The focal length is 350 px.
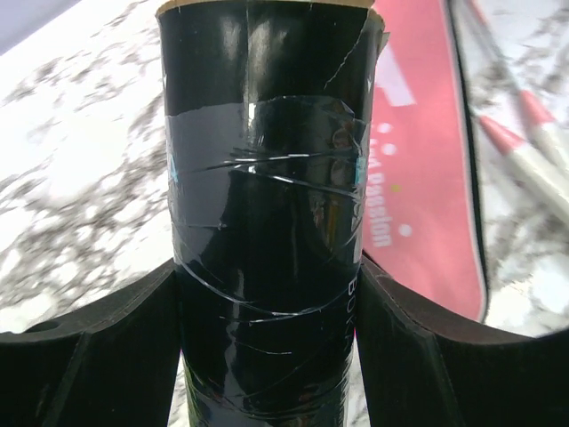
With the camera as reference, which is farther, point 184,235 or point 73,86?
point 73,86

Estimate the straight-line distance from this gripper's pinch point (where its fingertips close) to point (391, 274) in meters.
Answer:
0.178

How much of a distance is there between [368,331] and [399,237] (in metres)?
0.205

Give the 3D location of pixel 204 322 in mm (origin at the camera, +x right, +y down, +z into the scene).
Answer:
(-26, 33, 108)

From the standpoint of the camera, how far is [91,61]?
461 mm

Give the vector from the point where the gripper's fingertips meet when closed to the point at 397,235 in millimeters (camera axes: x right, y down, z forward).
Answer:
(103, -3, 153)

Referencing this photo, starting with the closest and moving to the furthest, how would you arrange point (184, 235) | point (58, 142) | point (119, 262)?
point (184, 235) < point (119, 262) < point (58, 142)

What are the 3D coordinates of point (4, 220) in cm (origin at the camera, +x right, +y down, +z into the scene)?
(-32.3, 0.3, 39.5)

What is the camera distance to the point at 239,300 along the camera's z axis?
101 millimetres

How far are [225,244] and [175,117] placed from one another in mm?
37

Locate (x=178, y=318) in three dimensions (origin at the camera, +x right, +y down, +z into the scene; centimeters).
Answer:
(-3.8, 3.5, 12.1)

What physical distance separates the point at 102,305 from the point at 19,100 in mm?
507

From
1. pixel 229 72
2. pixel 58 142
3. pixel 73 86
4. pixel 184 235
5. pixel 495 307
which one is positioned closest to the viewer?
pixel 229 72

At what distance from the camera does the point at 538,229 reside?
32.1cm

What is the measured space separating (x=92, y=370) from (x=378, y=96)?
0.343 m

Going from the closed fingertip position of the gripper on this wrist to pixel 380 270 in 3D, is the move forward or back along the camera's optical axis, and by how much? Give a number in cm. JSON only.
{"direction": "back", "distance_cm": 2.2}

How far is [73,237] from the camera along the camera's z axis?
1.235ft

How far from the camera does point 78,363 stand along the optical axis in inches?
2.52

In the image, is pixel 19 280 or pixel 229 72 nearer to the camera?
pixel 229 72

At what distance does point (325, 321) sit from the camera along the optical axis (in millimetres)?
109

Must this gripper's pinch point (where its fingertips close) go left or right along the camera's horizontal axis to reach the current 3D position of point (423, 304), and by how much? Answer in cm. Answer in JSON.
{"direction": "right", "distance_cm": 4.3}

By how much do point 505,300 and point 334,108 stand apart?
0.299 m

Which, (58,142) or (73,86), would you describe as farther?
(73,86)

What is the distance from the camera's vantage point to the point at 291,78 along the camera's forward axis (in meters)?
0.083

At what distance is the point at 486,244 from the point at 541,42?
0.823 feet

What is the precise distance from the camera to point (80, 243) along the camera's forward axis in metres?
0.373

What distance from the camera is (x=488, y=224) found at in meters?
0.328
